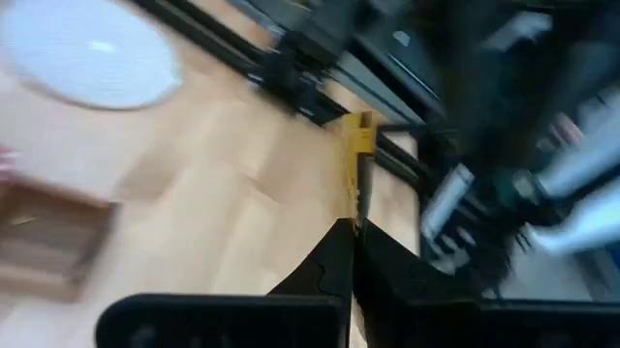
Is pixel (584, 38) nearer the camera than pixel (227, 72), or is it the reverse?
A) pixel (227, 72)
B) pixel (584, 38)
B)
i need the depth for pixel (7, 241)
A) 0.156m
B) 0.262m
B)
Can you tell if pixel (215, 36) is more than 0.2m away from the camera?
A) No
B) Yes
B)
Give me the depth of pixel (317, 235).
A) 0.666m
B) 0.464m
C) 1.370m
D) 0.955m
B)
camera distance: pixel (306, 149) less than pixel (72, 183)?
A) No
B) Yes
A)
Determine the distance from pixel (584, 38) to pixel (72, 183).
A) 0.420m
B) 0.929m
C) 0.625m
A)
